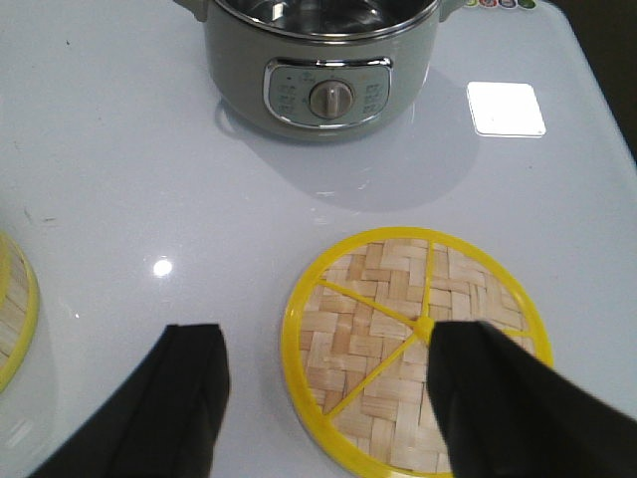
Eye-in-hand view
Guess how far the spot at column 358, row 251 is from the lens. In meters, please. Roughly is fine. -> The depth is 0.44 meters.
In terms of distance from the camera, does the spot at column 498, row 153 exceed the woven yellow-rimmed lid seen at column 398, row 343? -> Yes.
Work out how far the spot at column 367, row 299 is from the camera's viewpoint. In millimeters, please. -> About 406 millimeters.
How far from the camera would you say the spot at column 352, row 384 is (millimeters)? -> Roughly 373 millimeters.
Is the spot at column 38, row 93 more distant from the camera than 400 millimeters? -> Yes.
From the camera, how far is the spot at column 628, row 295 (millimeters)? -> Somewhere near 461 millimeters.
